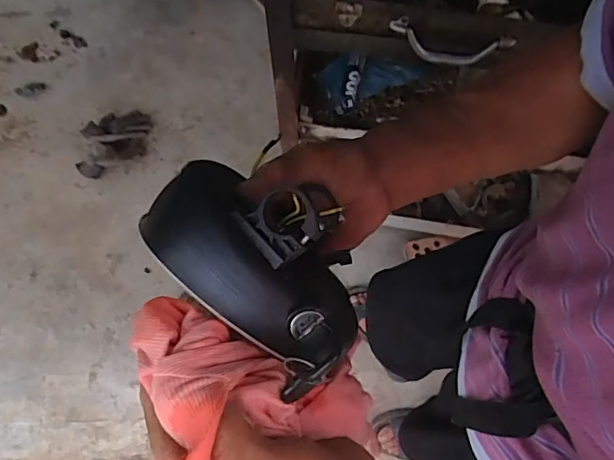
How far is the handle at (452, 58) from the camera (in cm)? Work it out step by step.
Opposite edges: (391, 22), (512, 47)
Real size ~ 17.9 cm
Apparent size = sqrt((512 - 391)**2 + (47 - 22)**2) = 124 px
Focal length ~ 500 px
Depth = focal length * real size / apparent size = 500 * 17.9 / 124 = 72.2 cm
